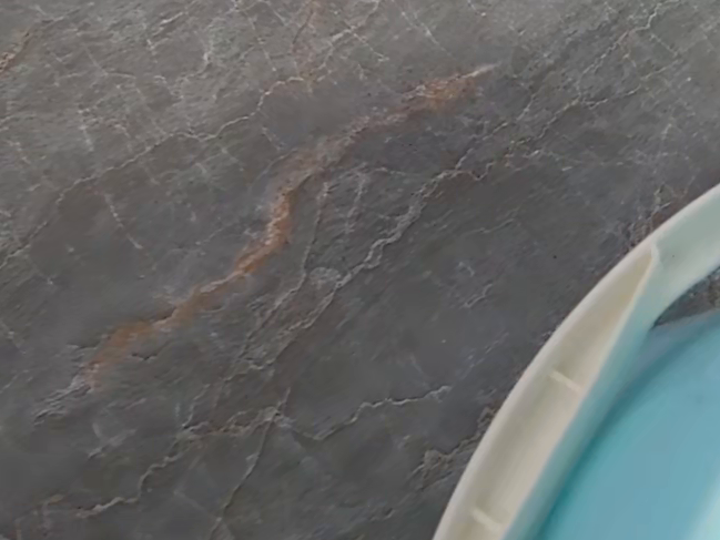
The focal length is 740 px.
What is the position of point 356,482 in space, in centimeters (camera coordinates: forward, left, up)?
(25.4, -0.1, -6.6)

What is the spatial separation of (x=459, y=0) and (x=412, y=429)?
0.16 metres

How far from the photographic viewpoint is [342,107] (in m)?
0.29

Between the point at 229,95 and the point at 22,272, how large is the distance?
0.09 m

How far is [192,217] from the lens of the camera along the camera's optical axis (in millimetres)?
281

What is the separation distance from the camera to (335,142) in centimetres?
28.7

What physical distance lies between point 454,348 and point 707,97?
145mm

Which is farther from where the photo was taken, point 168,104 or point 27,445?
point 168,104

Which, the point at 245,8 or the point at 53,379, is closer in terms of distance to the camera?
the point at 53,379

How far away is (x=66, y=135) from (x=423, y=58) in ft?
0.42

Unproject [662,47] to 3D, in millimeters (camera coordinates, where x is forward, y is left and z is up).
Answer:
(294, -127, 87)

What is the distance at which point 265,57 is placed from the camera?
0.975ft

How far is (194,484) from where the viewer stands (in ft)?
0.84

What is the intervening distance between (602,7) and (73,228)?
213 mm

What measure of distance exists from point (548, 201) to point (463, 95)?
5.1 centimetres

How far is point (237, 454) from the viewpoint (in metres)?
0.26

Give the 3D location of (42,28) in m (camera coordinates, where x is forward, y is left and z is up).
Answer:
(0.303, 0.107, 0.080)

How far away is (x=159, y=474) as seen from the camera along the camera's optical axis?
0.26 meters

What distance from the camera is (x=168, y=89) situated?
29.5cm

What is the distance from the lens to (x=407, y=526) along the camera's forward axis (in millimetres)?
249

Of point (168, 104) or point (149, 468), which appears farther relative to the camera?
point (168, 104)
